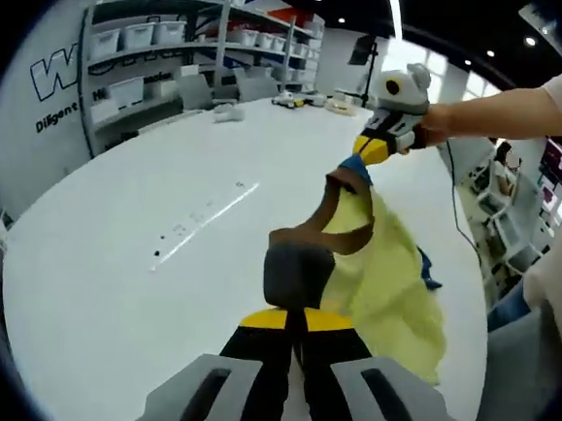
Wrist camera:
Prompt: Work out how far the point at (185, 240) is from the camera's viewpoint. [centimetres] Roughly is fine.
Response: 31 cm

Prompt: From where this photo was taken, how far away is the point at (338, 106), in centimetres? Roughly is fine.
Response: 126 cm

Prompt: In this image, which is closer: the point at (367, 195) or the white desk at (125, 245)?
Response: the point at (367, 195)

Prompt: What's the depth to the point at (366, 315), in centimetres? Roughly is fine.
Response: 21 cm

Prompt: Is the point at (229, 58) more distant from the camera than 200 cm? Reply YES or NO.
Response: YES

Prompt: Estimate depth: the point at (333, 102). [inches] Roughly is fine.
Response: 52 in

